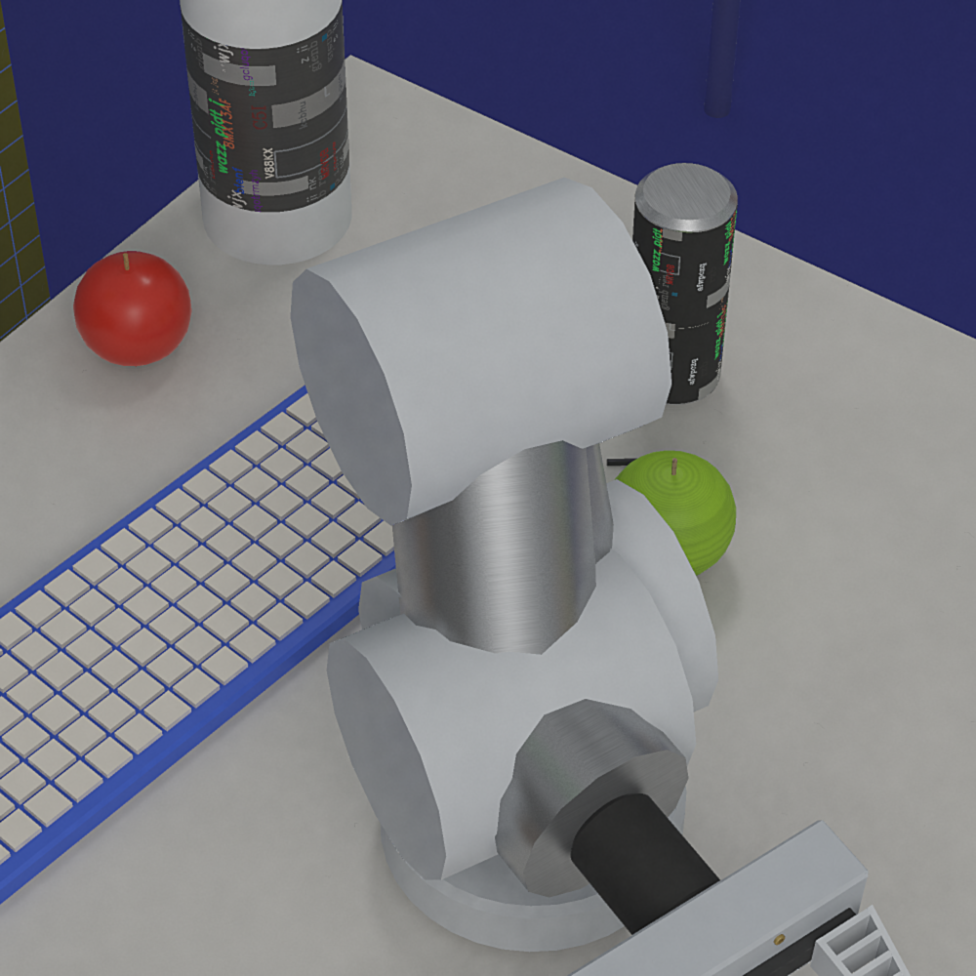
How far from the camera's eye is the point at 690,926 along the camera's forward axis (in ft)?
3.206

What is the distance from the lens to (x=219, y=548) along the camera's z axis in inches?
51.07

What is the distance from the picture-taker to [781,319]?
143.9 cm

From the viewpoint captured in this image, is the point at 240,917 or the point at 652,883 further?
the point at 240,917

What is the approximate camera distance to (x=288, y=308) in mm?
1444

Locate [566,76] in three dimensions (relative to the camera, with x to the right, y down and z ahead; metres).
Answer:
(0.084, -0.441, 2.719)

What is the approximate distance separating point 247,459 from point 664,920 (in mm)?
452

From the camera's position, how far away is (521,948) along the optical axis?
1148 millimetres

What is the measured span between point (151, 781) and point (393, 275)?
0.342 m

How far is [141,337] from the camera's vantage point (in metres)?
1.374

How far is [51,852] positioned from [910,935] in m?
0.398

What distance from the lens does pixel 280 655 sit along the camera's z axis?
49.34 inches

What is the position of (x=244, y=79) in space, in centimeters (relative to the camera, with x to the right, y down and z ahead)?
(-13.2, -22.1, 137.1)

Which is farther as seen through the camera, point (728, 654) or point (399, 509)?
point (728, 654)

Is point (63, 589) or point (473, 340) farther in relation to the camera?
point (63, 589)

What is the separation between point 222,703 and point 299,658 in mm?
50

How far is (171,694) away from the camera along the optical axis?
1232 mm
